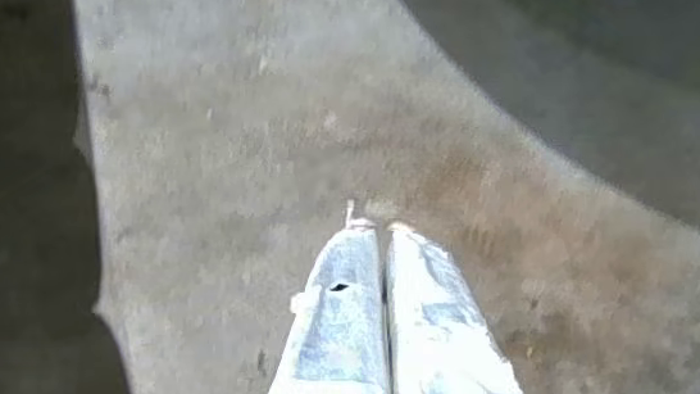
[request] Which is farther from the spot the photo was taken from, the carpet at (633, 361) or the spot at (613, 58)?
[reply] spot at (613, 58)
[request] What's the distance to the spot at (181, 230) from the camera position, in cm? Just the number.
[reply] 70.2
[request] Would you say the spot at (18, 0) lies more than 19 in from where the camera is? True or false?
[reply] true
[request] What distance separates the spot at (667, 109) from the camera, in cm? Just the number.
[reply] 81.6
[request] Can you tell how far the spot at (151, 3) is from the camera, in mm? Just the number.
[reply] 790
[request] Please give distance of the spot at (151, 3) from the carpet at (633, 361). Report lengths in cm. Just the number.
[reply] 53.8
